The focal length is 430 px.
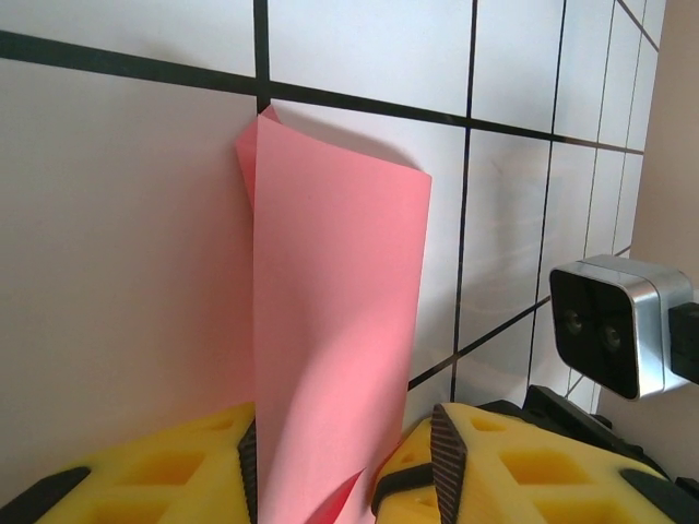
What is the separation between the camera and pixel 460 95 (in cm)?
16.4

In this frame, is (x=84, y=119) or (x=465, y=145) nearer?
(x=84, y=119)

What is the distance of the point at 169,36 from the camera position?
3.26 inches

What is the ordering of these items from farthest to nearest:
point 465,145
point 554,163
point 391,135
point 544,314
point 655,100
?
point 655,100 > point 544,314 > point 554,163 > point 465,145 > point 391,135

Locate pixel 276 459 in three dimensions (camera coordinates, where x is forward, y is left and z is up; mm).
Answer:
(106, 17, -48)

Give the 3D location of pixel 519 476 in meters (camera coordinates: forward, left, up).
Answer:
(0.072, -0.029, -0.036)

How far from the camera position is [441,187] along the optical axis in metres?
0.164

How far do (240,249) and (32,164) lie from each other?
0.143 feet

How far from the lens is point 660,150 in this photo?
0.492 metres

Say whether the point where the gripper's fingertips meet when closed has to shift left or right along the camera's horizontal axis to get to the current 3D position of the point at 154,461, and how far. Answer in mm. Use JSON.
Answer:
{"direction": "left", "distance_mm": 33}

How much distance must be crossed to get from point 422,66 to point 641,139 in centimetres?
40.4

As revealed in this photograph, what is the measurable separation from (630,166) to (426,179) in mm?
367

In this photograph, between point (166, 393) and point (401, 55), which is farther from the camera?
point (401, 55)

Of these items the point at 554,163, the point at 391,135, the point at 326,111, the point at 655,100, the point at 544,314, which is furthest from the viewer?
the point at 655,100

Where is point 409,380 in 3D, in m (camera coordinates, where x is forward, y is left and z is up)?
(0.165, -0.024, -0.044)

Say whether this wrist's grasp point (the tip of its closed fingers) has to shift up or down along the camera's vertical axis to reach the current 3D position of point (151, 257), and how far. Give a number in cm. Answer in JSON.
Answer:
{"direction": "up", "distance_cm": 3.6}

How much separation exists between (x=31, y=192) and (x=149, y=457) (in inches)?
1.87

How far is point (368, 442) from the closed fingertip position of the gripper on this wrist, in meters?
0.056

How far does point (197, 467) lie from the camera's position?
71 mm

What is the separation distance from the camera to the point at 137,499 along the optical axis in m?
0.058

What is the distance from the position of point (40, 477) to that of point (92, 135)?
62 millimetres

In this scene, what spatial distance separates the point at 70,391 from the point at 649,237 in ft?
1.986

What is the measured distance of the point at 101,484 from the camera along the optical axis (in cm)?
6.1

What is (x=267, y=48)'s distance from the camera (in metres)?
0.099

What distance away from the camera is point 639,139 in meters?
0.425

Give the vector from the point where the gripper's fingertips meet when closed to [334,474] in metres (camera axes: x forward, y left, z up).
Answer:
(0.037, 0.005, -0.029)

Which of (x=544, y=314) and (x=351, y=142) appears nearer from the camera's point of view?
(x=351, y=142)
